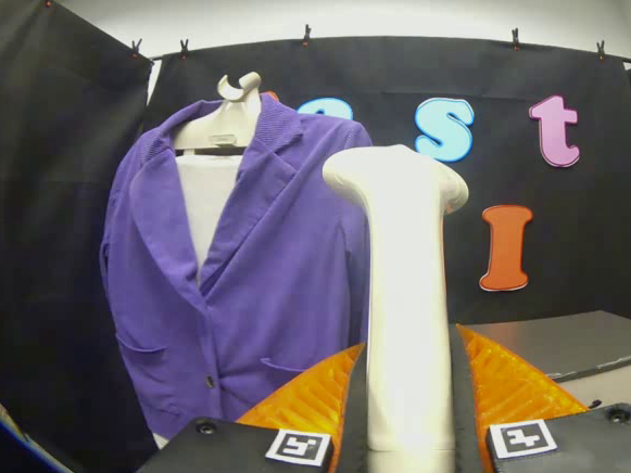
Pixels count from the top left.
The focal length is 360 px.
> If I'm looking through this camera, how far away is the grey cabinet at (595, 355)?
17in
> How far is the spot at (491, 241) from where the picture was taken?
41in
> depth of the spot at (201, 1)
70in
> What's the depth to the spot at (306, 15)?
64in
